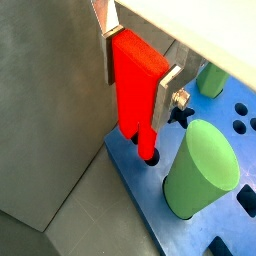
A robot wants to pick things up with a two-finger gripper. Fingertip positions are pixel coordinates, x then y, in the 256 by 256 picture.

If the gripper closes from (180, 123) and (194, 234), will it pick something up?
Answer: Yes

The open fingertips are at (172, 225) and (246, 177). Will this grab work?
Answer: Yes

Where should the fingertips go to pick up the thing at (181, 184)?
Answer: [[171, 135], [228, 212]]

